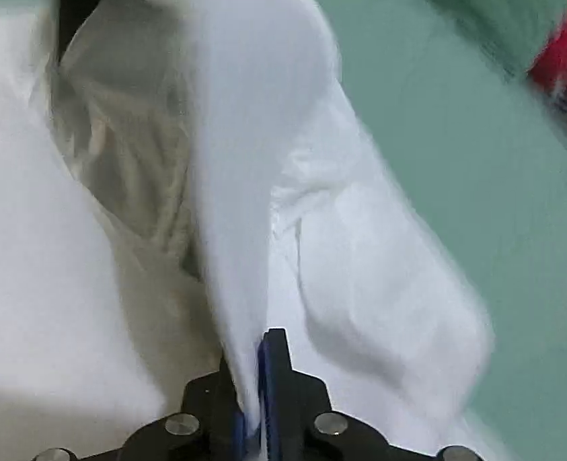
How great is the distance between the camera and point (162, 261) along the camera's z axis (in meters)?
0.147

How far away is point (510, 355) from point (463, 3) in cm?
80.2

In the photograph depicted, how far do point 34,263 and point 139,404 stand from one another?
0.059 meters

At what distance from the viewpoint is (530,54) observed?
0.727 m

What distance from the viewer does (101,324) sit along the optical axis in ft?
0.406

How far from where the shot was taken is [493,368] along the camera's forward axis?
8.35 inches

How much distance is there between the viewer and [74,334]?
11.7 cm

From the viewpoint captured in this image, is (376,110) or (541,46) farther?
(541,46)

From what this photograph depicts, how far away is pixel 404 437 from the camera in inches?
5.80

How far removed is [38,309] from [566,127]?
1058 mm

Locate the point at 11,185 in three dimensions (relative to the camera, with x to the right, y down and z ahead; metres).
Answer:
(-0.102, -0.018, 0.131)

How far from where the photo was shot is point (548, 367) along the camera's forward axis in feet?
0.808

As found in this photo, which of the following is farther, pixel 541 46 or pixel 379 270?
pixel 541 46

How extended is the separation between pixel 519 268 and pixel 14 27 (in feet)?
1.259

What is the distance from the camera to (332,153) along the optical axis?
0.611ft

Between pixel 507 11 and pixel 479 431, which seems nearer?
pixel 479 431

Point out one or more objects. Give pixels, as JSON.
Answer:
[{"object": "hood", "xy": [247, 76]}]

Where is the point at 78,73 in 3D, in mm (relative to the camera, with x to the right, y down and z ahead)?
(-84, -66, 149)
